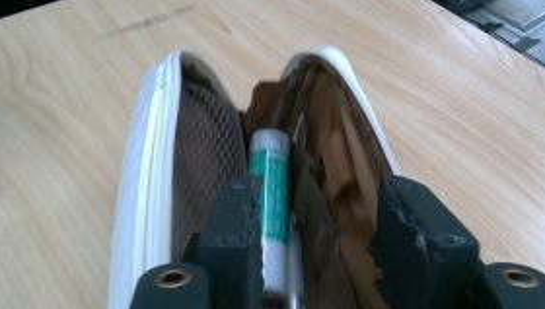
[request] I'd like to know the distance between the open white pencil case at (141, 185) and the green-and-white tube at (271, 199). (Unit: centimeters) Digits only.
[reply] 8.7
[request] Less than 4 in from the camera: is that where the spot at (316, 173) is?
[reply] no
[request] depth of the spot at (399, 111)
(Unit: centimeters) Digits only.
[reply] 32.0
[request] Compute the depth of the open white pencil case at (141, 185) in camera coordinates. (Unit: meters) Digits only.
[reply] 0.144
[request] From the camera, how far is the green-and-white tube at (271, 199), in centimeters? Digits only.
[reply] 21.8
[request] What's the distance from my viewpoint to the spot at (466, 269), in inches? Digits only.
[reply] 2.8
